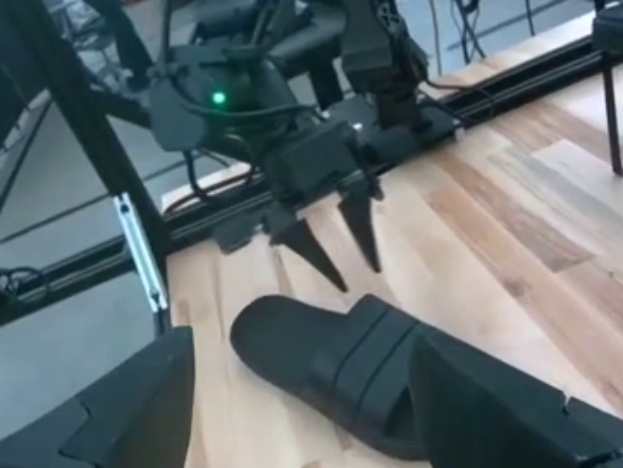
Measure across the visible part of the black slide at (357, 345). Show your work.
Physical size ≈ 10.3 cm
Opposite edges: (316, 410), (385, 303)
Size in pixels = √((385 − 316)² + (410 − 303)²) = 127 px
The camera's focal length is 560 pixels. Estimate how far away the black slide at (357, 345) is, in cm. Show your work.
Depth = focal length × physical size / size in pixels = 560 × 10.3 / 127 = 45.4 cm
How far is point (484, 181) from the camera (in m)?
0.635
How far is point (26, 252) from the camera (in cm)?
296.4
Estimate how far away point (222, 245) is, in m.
0.495
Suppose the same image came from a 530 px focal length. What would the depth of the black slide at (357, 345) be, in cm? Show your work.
Depth = focal length × physical size / size in pixels = 530 × 10.3 / 127 = 43.0 cm
